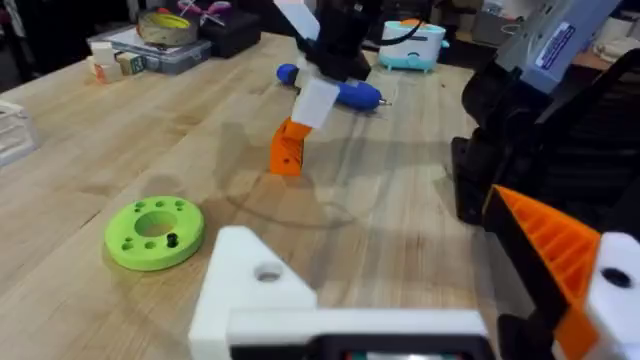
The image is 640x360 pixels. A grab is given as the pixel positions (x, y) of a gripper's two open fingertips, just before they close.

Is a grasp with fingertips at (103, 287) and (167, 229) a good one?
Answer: Yes

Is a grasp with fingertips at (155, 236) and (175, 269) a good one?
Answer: Yes

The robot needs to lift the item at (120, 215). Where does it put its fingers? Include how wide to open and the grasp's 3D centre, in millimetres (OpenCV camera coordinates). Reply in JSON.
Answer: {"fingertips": [[91, 264], [163, 231]], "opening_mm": 67, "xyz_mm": [-178, 60, 346]}

